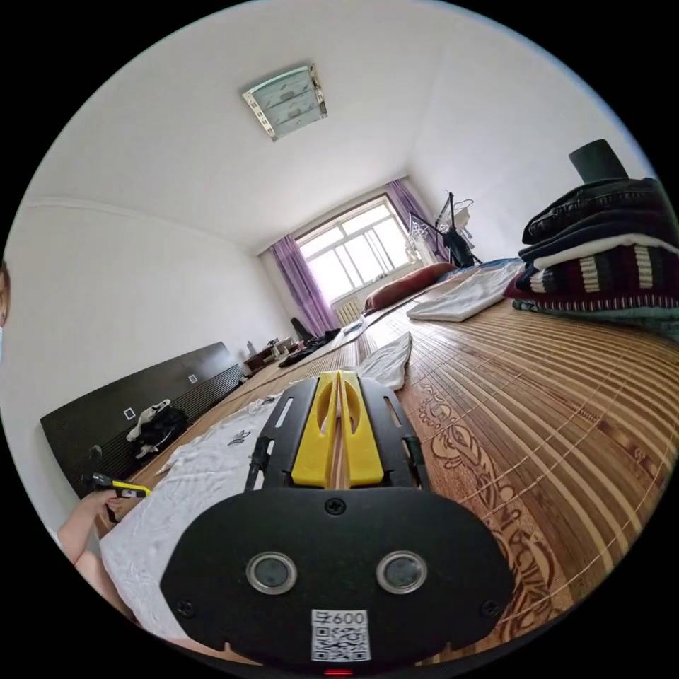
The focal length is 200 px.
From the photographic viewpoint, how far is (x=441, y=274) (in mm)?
1398

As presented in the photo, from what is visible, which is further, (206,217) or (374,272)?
(374,272)

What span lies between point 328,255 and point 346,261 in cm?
52.6

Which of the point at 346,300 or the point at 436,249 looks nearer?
the point at 436,249

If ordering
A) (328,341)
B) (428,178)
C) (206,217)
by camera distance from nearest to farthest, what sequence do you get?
(328,341)
(206,217)
(428,178)

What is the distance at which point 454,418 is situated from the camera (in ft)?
0.65

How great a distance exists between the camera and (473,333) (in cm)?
35.8

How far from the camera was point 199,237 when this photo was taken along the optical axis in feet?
9.26

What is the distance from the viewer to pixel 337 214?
457.5 cm

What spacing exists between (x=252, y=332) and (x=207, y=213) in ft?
7.80

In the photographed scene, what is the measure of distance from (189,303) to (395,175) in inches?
206.17

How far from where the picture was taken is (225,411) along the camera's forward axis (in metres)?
1.08

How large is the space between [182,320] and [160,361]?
2.275ft

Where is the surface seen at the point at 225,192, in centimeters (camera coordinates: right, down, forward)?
(-187.8, -258.6, 235.1)

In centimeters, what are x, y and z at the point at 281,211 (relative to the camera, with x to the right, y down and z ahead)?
(-129.1, -301.6, 367.5)

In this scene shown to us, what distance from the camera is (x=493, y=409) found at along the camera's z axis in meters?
0.17

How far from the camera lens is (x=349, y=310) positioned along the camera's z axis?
5.13 metres

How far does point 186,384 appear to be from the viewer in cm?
175.1

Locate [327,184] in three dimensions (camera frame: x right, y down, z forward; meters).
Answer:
(-0.268, -3.464, 3.374)

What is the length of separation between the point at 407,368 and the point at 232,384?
2561mm

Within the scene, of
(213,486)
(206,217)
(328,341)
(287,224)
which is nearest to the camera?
(213,486)

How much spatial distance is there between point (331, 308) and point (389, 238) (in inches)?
94.64

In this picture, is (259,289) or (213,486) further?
(259,289)
